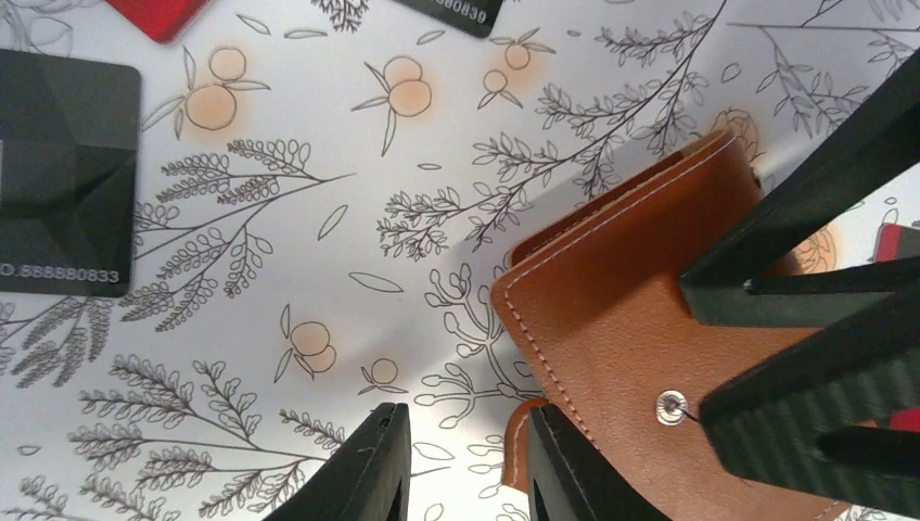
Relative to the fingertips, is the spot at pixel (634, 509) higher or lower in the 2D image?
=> lower
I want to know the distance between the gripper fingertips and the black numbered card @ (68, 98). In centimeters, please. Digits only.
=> 11.6
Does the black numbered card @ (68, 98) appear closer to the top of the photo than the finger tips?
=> yes
